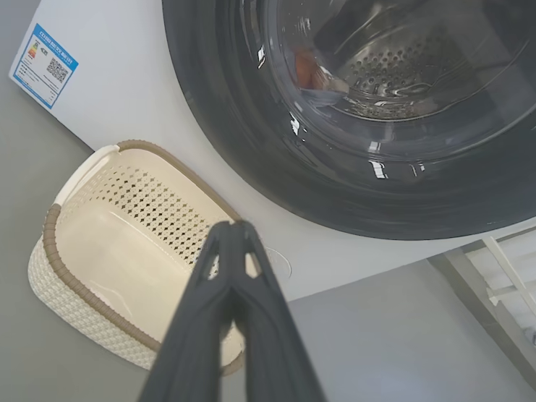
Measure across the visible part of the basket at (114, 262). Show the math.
Physical size ≈ 23.1 cm
Opposite edges: (75, 328), (176, 159)
Apparent size = sqrt((176 - 75)^2 + (328 - 159)^2) = 197 px
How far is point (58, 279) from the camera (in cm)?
30.8
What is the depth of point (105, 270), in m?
0.460
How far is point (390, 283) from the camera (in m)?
1.066
